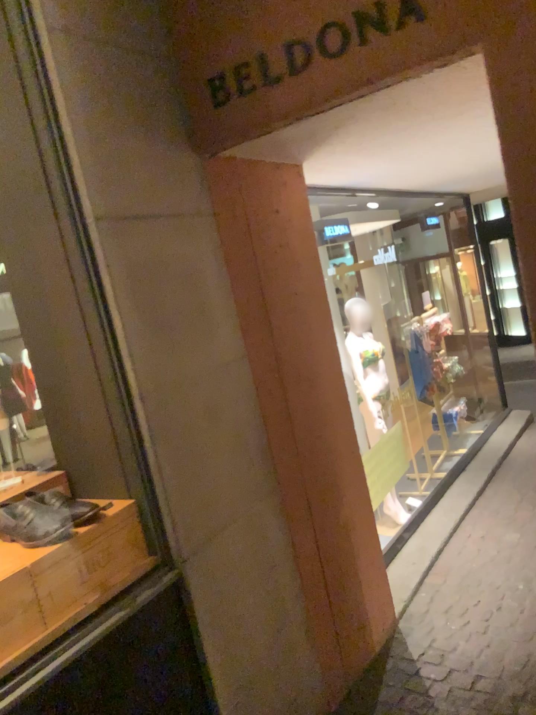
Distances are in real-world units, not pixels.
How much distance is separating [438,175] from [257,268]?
2.12m

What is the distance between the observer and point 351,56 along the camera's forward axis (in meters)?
1.70

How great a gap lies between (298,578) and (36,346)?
1246mm

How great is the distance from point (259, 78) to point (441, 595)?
252 centimetres

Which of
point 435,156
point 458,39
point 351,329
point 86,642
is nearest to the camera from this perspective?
point 86,642

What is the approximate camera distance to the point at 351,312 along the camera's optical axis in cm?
456

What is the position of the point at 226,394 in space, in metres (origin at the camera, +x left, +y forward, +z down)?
(0.14, 2.00, 0.15)

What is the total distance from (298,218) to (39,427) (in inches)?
51.6

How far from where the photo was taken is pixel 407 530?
3.75m

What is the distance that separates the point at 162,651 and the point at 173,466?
20.0 inches

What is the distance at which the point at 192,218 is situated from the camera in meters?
1.95

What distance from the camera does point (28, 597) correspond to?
4.71ft

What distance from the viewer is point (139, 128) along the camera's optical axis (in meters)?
1.80

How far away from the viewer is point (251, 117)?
190 cm

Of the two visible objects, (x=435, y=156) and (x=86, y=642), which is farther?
(x=435, y=156)

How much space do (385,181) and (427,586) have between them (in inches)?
93.3

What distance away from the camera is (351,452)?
2.63 metres

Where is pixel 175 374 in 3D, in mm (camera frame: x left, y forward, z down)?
(272, 1793, 74)

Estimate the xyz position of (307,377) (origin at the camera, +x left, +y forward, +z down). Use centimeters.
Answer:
(-16, 244, 11)

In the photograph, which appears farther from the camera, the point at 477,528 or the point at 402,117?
the point at 477,528

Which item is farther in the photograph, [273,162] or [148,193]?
[273,162]

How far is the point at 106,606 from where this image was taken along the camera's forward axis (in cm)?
157

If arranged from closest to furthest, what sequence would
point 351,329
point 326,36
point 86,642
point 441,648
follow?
point 86,642, point 326,36, point 441,648, point 351,329
